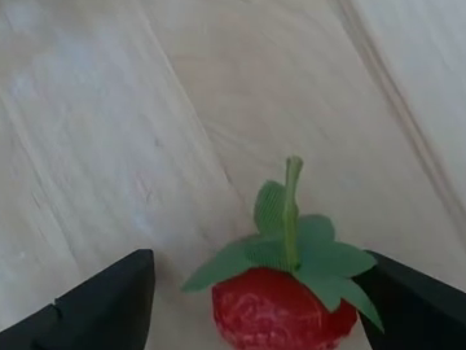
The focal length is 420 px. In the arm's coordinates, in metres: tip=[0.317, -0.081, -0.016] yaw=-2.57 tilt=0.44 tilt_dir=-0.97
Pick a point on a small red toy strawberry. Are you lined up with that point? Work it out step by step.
Small red toy strawberry: pixel (289, 296)
Going straight down, the gripper lands at: (258, 271)
Gap right in the image ≈ 0.005 m
Gap up in the image ≈ -0.003 m
Image right, in the arm's axes = (cos(yaw), sin(yaw)) = (cos(-2.57), sin(-2.57)) = (-0.841, -0.541)
Image up, in the arm's axes = (-sin(yaw), cos(yaw)) = (0.541, -0.841)
Move = gap right × image right + gap up × image up = 0.005 × (-0.841, -0.541) + (-0.003) × (0.541, -0.841) = (-0.006, 0.000) m
New position = tip + move = (0.317, -0.081) + (-0.006, 0.000) = (0.311, -0.081) m
Length of the move = √((-0.006)² + 0.000²) = 0.006 m
Lined up (within 0.02 m)? 0.006 < 0.02, so yes
